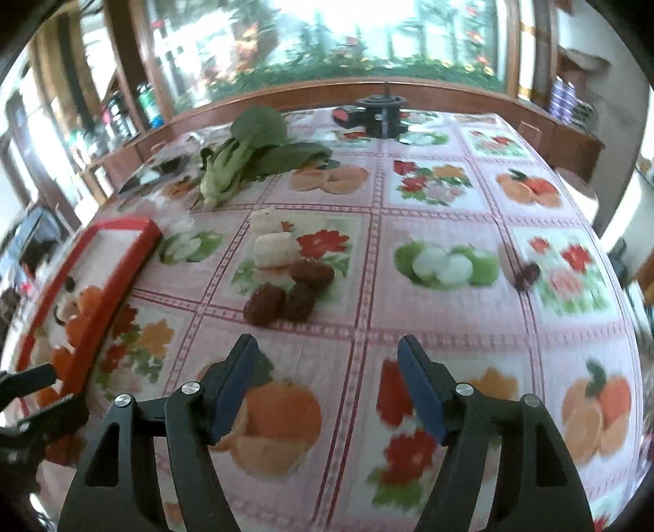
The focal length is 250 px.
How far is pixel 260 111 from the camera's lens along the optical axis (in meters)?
0.308

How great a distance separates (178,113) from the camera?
103.0 cm

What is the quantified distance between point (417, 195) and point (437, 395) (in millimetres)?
206

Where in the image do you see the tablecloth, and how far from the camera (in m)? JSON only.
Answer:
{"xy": [408, 253], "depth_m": 0.187}

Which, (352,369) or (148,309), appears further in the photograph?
(148,309)

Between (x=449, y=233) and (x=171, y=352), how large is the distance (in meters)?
0.243

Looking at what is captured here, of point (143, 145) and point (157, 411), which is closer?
point (157, 411)

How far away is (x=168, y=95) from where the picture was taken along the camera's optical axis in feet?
3.076

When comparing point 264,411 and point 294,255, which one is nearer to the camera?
point 264,411

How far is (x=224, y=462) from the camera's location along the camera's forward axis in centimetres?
10.8

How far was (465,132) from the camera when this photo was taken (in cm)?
31.1

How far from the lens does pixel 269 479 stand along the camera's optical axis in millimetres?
102

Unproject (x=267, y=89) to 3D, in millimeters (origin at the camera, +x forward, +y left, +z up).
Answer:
(931, 272, 862)

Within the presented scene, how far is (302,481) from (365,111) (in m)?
0.421

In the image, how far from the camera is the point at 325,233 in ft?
0.698

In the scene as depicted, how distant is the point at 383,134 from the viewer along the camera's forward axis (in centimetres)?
32.8

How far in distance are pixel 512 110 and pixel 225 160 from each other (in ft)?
4.144

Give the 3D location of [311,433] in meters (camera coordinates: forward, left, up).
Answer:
(0.118, 0.007, -0.088)
